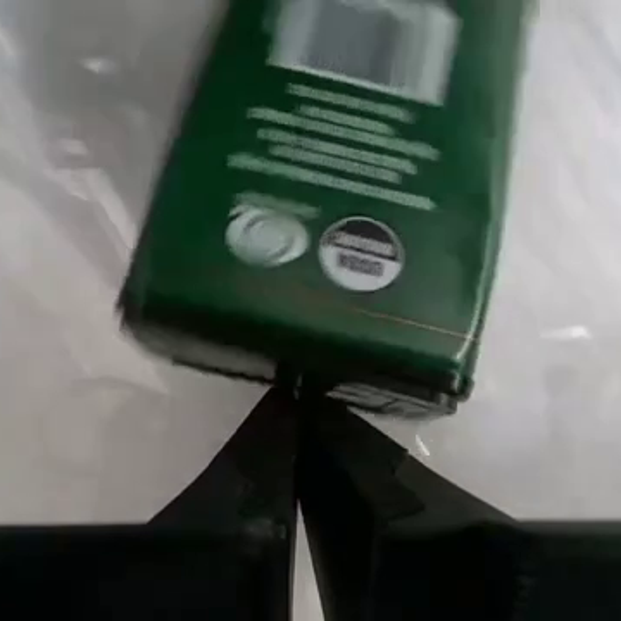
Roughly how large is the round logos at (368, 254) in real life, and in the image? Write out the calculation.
Physical size ≈ 1.4 cm
Endpoints: (319, 254), (402, 254)
Apparent size = 402 - 319 = 83 px
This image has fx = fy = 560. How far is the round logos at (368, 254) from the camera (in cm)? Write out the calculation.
Distance from the camera = focal length × physical size / apparent size = 560 × 1.4 / 83 = 9.4 cm
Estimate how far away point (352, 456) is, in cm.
7.4
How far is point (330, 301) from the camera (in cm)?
9.5
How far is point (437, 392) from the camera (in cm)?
9.2
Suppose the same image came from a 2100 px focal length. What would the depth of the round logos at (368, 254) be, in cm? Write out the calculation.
Distance from the camera = focal length × physical size / apparent size = 2100 × 1.4 / 83 = 35.4 cm
